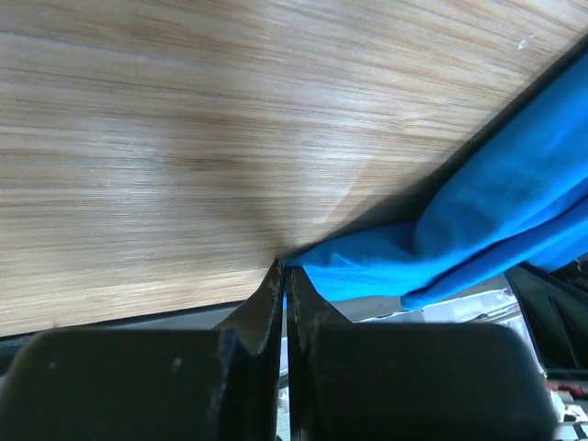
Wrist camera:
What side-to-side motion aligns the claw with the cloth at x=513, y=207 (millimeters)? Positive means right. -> 70
